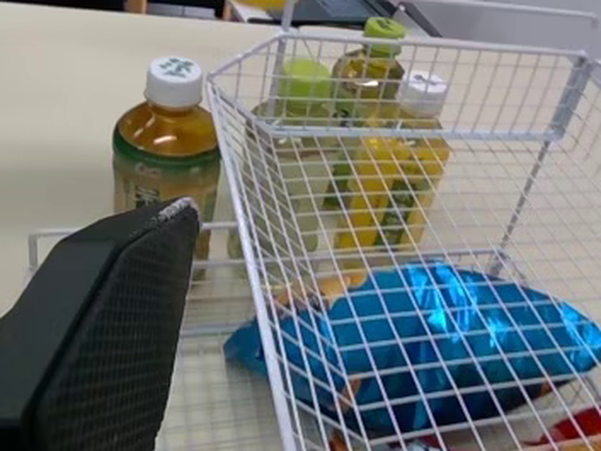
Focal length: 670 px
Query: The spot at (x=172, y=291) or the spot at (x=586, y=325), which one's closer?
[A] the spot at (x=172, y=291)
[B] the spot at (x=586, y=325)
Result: [A] the spot at (x=172, y=291)
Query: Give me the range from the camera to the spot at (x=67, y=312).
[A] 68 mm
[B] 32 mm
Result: [A] 68 mm
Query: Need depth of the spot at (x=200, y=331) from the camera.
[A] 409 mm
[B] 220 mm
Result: [A] 409 mm
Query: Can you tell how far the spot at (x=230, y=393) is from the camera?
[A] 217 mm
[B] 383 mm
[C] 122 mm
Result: [B] 383 mm
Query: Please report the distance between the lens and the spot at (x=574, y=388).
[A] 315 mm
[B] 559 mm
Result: [A] 315 mm
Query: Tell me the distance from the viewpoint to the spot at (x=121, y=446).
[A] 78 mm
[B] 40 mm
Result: [A] 78 mm
